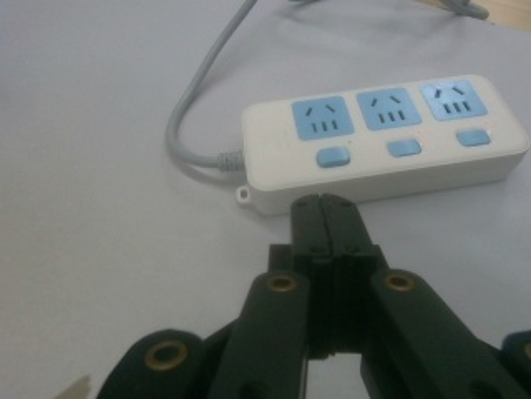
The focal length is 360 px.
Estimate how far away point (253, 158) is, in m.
0.210
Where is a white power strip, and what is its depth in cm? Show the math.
Position in the image: (365, 145)
Edge pixels: (246, 161), (519, 121)
Span in pixels = sqrt((519 - 246)**2 + (161 - 121)**2) = 276 px
Physical span ~ 16.6 cm
Depth = focal length * physical span / span in pixels = 360 * 16.6 / 276 = 21.7 cm
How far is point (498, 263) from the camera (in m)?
0.199
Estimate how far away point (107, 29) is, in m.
0.342
